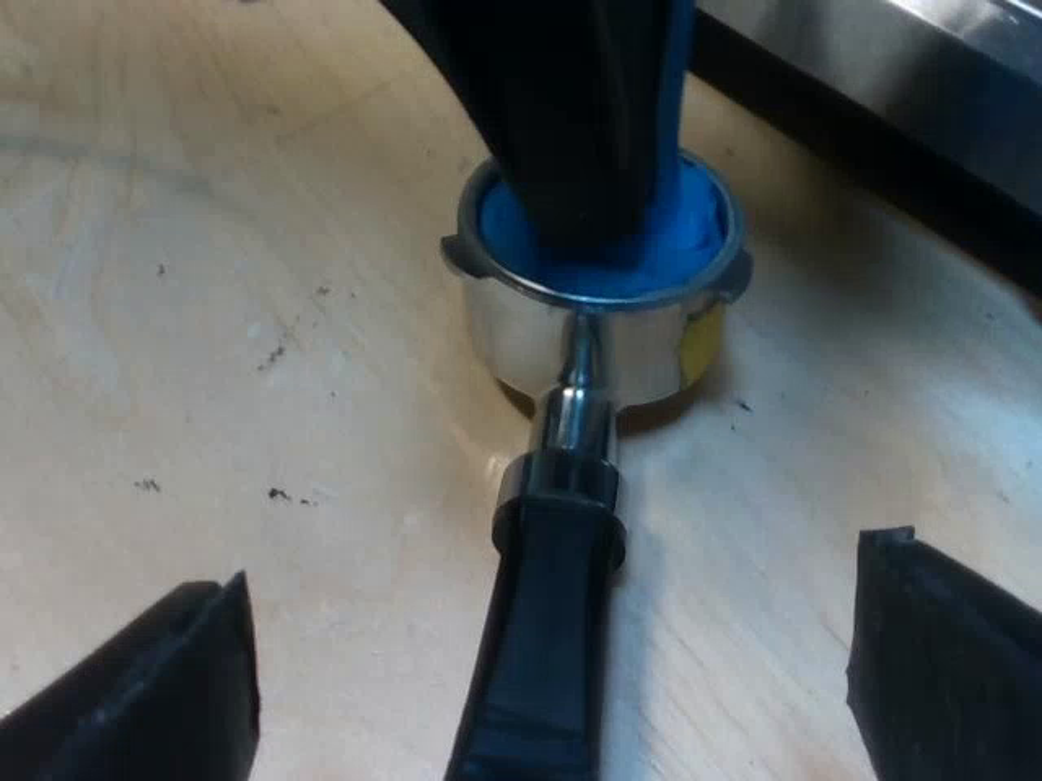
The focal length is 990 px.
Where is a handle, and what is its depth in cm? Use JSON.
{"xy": [529, 728], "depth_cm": 15.7}
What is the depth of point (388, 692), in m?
0.187
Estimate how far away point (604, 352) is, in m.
0.198
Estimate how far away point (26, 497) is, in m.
0.210
